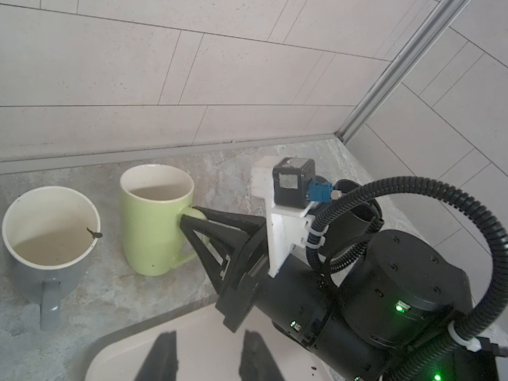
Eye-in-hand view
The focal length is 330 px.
Suppose the light green mug stays put and the gripper edges right from the camera's view. Does the gap between them shrink? Answer in JSON.
Answer:
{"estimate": "no"}
If the robot kept only the left half of the image, would the light green mug still be visible? Answer in JSON.
Answer:
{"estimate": "yes"}
